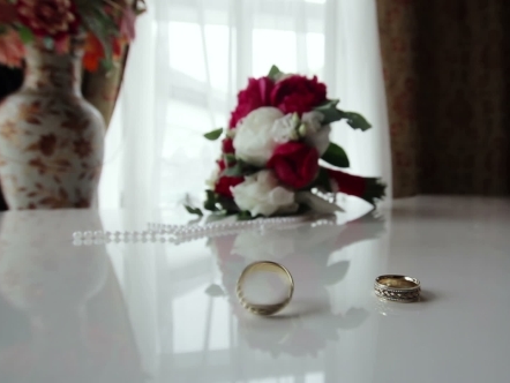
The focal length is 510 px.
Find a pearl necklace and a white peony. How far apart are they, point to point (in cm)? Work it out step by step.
Pearl necklace: at (197, 231), depth ~ 58.7 cm
White peony: at (263, 195), depth ~ 63.5 cm
Offset across the image ~ 8.3 cm
Depth offset = 63.5 - 58.7 = 4.8 cm
Straight-line distance = sqrt(offset across the image**2 + depth offset**2) = sqrt(8.3**2 + 4.8**2) = 9.6 cm
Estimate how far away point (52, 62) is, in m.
0.830
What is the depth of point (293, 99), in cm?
65.8
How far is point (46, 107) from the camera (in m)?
0.800
